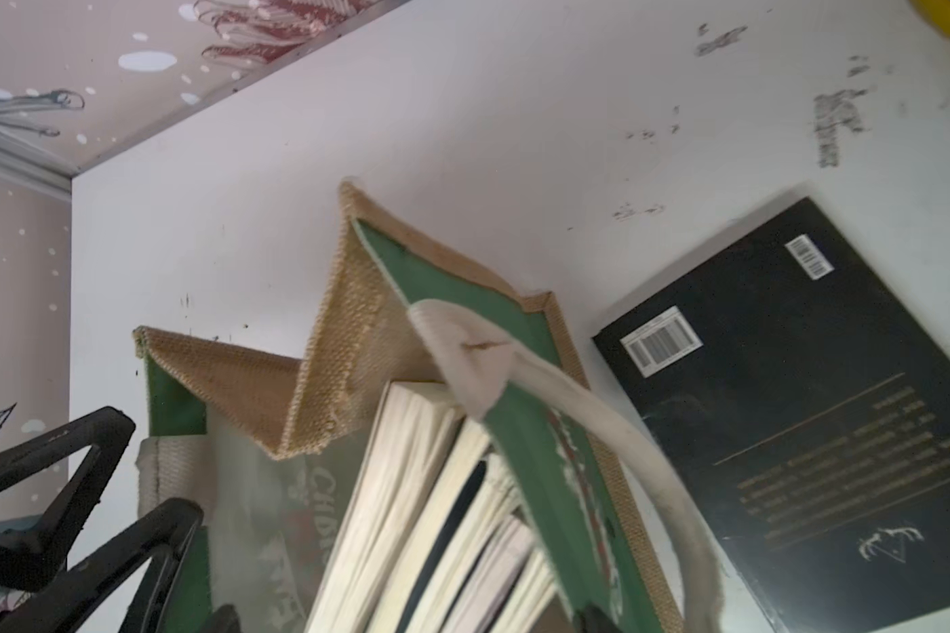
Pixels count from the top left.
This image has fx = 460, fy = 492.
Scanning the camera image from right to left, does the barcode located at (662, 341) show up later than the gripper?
no
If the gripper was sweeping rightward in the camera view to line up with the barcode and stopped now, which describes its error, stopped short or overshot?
stopped short
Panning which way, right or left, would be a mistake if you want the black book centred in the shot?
left
